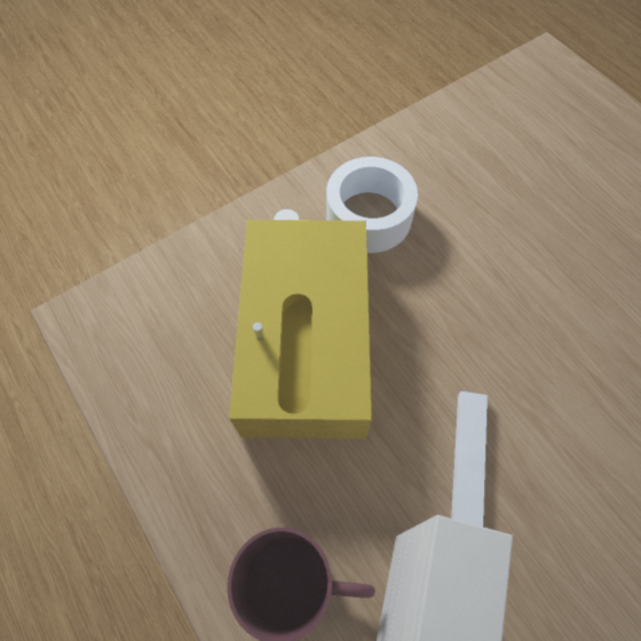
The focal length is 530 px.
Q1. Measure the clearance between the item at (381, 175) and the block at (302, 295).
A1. 0.7 cm

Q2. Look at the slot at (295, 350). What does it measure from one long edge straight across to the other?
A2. 3.0 cm

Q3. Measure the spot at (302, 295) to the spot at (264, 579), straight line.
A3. 26.9 cm

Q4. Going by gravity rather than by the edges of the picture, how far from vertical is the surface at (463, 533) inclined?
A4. 90°

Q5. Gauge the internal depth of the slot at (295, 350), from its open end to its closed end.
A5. 2.1 cm

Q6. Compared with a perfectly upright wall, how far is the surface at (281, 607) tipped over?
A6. 90°

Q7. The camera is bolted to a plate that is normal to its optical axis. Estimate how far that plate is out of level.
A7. 25°

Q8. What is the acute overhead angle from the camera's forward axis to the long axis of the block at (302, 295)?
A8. 2°

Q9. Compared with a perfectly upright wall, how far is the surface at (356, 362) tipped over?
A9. 90°

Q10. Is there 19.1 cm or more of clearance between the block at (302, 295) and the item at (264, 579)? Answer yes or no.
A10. no

